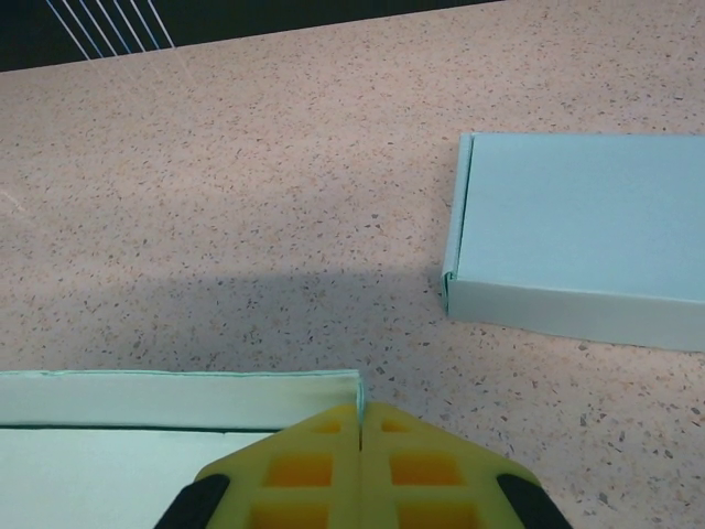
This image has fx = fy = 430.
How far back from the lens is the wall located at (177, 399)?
12.1 centimetres
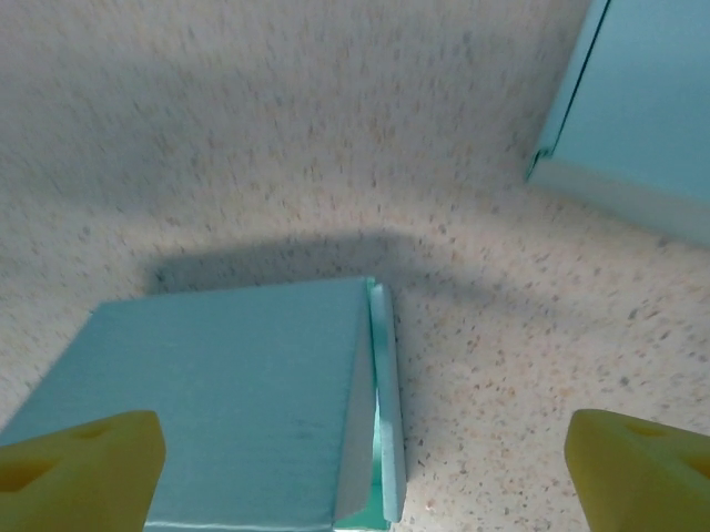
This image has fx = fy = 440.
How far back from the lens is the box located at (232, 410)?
15.2 centimetres
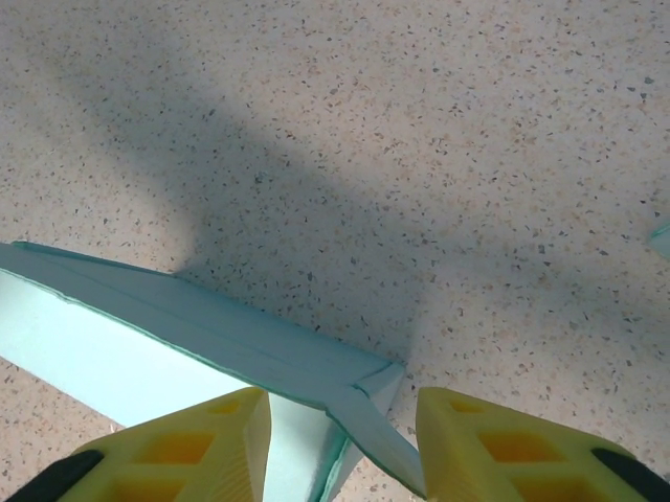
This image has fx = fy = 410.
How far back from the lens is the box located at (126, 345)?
13.2 centimetres
